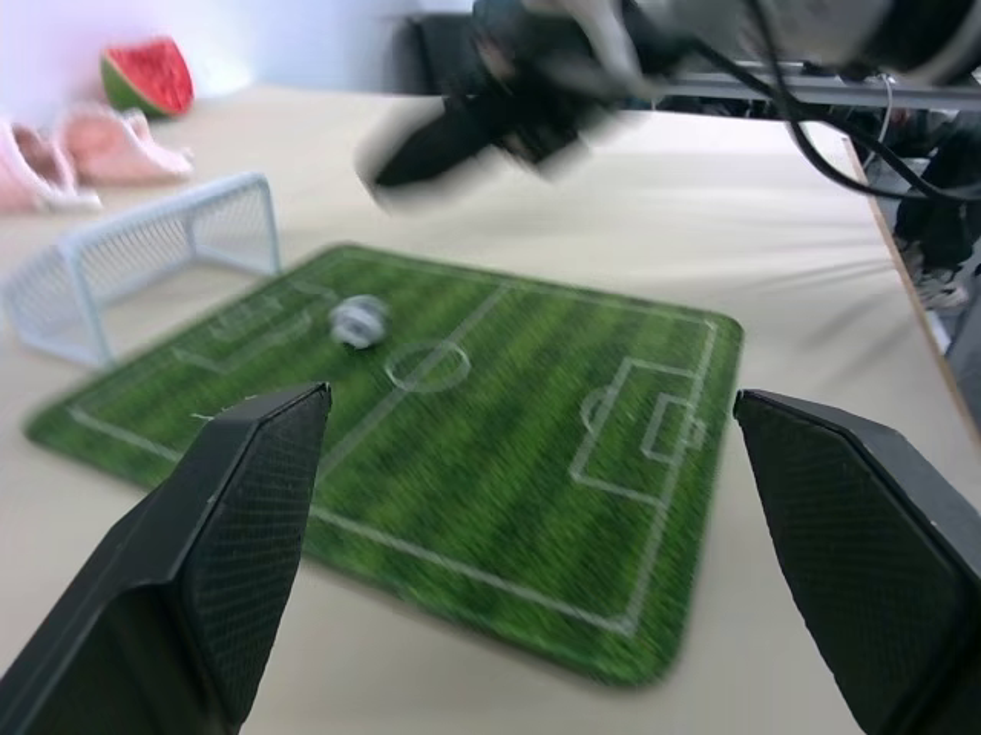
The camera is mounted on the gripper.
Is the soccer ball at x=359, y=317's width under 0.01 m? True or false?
false
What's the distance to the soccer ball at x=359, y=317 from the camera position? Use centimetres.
27.1
